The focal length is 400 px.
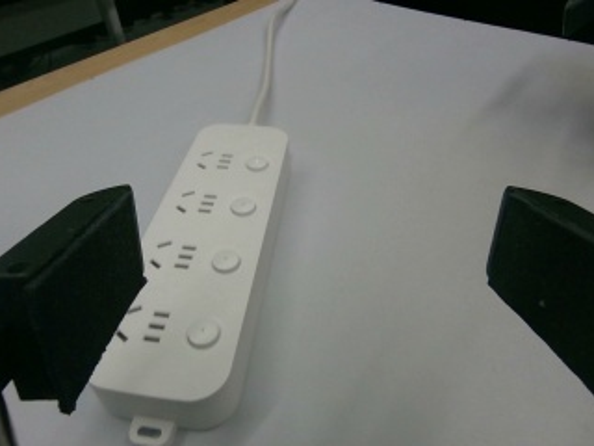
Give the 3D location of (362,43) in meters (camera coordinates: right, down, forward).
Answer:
(0.080, -0.220, 0.496)

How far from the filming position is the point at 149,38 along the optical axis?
0.532 metres

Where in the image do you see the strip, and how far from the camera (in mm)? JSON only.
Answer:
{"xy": [208, 270], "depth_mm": 208}

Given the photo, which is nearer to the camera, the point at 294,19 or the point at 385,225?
the point at 385,225

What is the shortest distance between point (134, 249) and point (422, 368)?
16.4 cm

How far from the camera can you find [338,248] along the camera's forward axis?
262 millimetres

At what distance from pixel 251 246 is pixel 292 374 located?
70 millimetres

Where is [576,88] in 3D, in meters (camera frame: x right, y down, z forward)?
(0.281, -0.135, 0.410)

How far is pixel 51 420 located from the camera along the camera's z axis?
0.185m

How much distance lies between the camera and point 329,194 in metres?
0.299

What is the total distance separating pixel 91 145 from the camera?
1.135 feet

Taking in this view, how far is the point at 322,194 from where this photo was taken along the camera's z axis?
299 mm

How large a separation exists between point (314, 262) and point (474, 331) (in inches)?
3.83

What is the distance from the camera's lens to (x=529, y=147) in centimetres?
33.8

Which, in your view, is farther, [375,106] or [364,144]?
[375,106]

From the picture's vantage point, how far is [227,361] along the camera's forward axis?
174 millimetres

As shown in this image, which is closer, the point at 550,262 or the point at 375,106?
the point at 550,262

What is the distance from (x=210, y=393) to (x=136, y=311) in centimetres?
5.6
